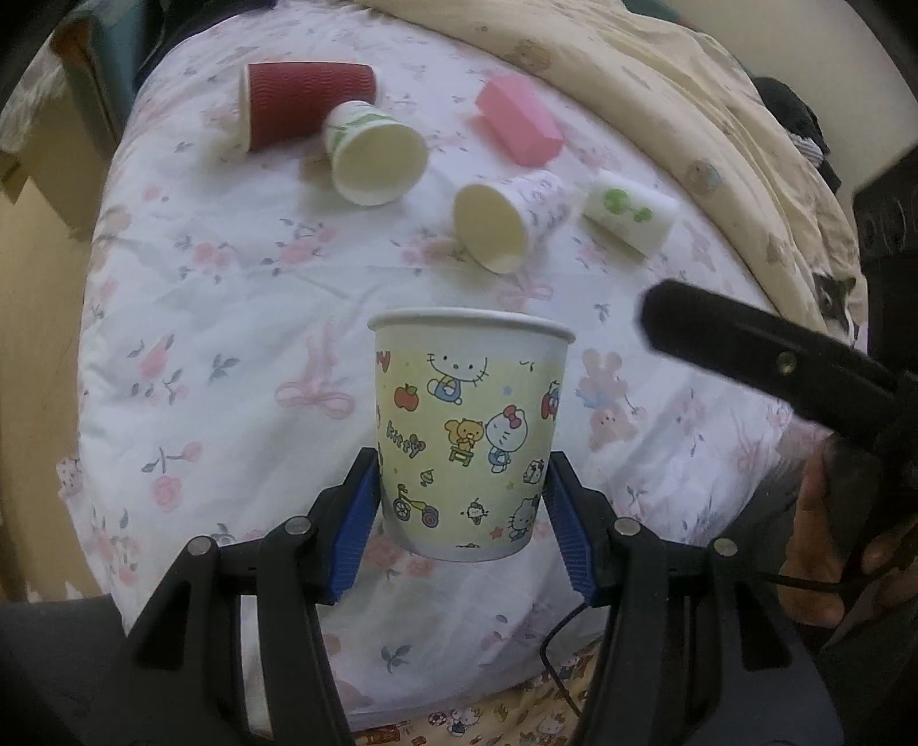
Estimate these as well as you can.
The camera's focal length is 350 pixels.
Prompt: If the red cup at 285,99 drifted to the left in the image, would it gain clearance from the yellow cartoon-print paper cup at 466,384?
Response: yes

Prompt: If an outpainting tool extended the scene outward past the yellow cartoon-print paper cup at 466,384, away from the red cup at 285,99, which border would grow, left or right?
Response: right

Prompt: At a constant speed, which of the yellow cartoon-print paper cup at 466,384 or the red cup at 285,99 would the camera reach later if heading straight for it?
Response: the red cup

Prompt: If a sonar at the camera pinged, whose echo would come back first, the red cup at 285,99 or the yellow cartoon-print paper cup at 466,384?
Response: the yellow cartoon-print paper cup

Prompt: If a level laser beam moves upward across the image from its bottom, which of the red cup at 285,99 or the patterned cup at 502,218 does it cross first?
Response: the patterned cup

